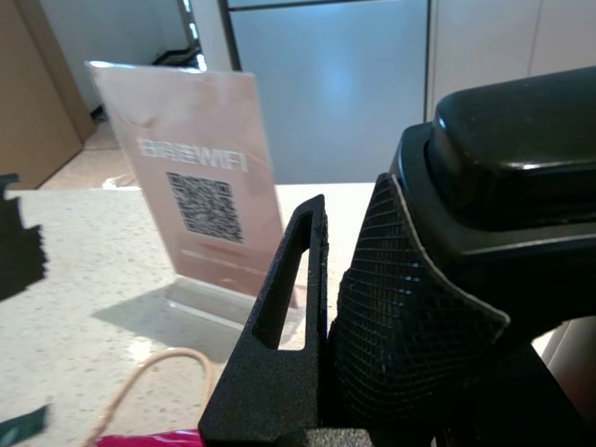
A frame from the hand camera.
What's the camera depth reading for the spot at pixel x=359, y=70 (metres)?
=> Approx. 1.45 m.
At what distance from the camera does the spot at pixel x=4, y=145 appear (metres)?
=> Approx. 2.29 m.
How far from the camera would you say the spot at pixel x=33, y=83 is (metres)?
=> Approx. 2.46 m.
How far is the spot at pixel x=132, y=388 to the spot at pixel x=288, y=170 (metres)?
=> Approx. 1.52 m.
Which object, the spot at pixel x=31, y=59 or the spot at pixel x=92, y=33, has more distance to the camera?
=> The spot at pixel x=92, y=33.
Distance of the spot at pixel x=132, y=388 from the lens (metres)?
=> Approx. 0.27 m.
